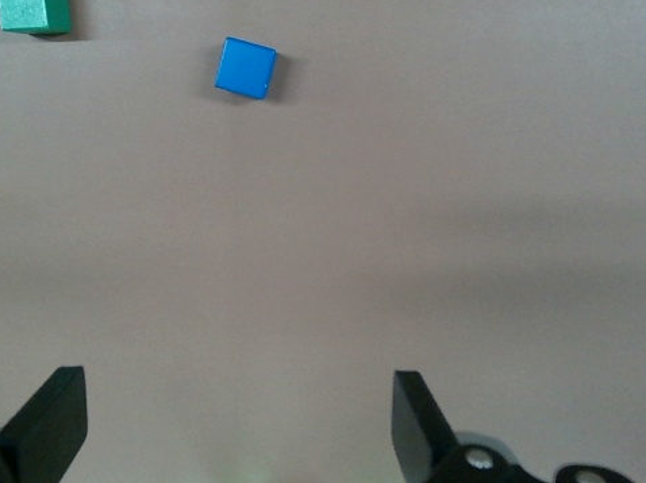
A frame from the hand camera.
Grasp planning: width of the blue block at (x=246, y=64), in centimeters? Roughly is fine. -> 5 cm
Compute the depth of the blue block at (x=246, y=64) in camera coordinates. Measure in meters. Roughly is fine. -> 0.48 m
